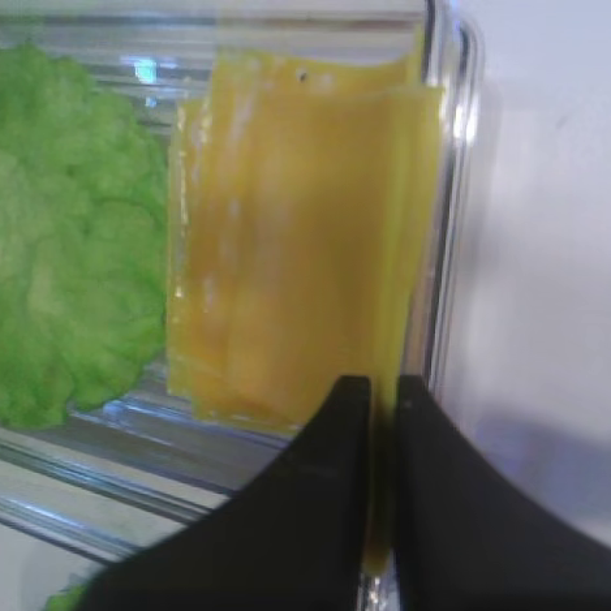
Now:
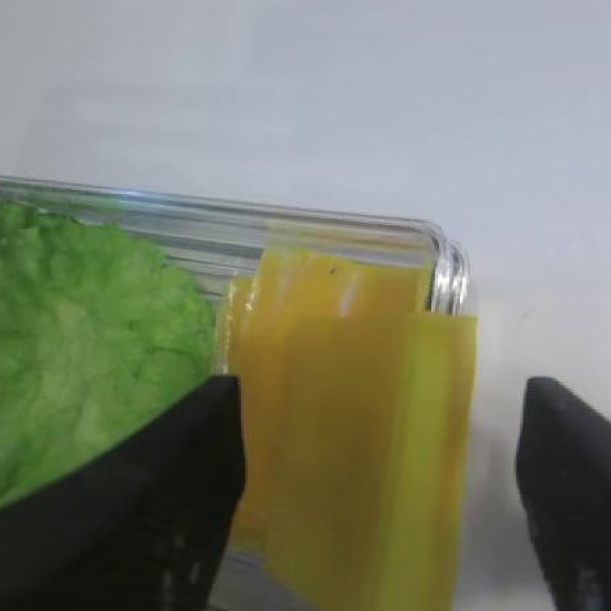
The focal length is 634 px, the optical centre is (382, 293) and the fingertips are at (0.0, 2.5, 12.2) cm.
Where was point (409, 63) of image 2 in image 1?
out of view
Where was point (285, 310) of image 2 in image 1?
[247, 138]
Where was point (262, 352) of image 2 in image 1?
[225, 194]
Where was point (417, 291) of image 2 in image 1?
[406, 79]
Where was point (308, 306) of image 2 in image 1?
[274, 131]
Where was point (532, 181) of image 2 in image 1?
out of view
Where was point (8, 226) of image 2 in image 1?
out of view
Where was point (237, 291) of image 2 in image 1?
[187, 117]
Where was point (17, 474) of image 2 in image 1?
out of view
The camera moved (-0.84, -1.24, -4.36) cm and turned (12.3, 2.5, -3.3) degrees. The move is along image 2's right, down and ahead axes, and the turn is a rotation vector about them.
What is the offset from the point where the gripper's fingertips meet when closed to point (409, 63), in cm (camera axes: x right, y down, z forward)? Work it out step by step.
Match in image 1: out of view, so can't triangulate
Depth ≈ 24.9 cm
Right of the camera = (x - centre x) × depth / focal length = (409 - 382) × 24.9 / 634 = 1.1 cm
Down from the camera = (y - centre y) × depth / focal length = (63 - 293) × 24.9 / 634 = -9.0 cm
From the fingertips = (right, down, depth) - fingertips = (1.1, -9.0, 24.9) - (0.0, 2.5, 12.2) = (1.1, -11.5, 12.7) cm
Between the fingers? no
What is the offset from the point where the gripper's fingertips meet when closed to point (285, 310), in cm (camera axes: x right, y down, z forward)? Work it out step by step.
Match in image 1: (247, 138)
Lens distortion: small
With the camera's turn undone = (247, 138) rotated by (-12.3, -2.5, 3.3) degrees = (227, 268)
Shift in x = 227 - 285 = -58 px
Pixels from centre = 227 - 382 = -155 px
Depth = (focal length × move right - pixels from centre × move ahead) / shift = (634 × (-0.84) - (-155) × (-4.36)) / (-58) = (-532.56 - 675.8) / (-58) = -1208.36 / (-58) = 20.8 cm
Right of the camera = (x - centre x) × depth / focal length = (285 - 382) × 20.8 / 634 = -3.2 cm
Down from the camera = (y - centre y) × depth / focal length = (310 - 293) × 20.8 / 634 = 0.6 cm
From the fingertips = (right, down, depth) - fingertips = (-3.2, 0.6, 20.8) - (0.0, 2.5, 12.2) = (-3.2, -1.9, 8.6) cm
Between the fingers? no
